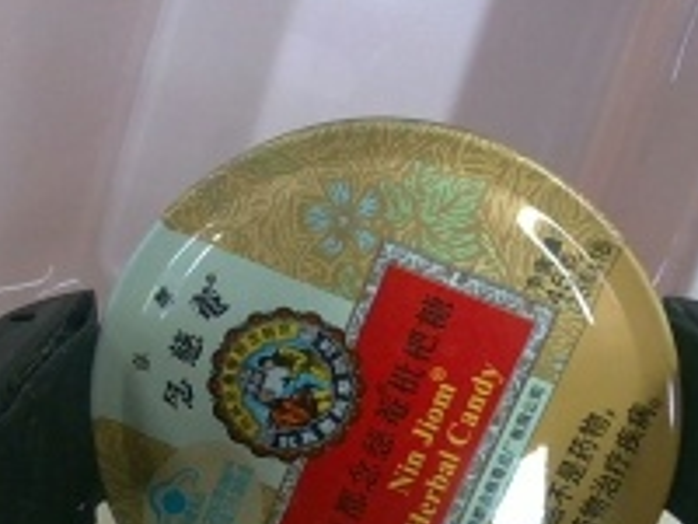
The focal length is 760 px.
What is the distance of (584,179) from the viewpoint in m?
0.237

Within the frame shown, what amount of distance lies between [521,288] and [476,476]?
0.87 inches

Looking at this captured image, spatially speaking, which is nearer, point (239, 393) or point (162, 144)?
point (239, 393)

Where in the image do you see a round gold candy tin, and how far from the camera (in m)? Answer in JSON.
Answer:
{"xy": [385, 406], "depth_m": 0.086}

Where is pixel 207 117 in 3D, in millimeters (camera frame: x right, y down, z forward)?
(-46, -47, 249)

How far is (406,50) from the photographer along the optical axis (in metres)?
0.241

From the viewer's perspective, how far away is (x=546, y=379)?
0.085 m

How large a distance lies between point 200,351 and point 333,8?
0.181 metres

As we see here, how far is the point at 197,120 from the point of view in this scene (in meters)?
0.249

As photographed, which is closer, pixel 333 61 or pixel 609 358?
pixel 609 358

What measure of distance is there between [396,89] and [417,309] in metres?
0.168

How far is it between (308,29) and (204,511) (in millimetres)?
187

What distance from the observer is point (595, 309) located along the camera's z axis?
0.277 feet

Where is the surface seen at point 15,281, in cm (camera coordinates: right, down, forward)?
(-9.1, 0.5, 20.0)

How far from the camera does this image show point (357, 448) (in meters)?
0.086

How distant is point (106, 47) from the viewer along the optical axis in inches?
8.98

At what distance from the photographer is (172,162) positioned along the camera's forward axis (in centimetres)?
25.0
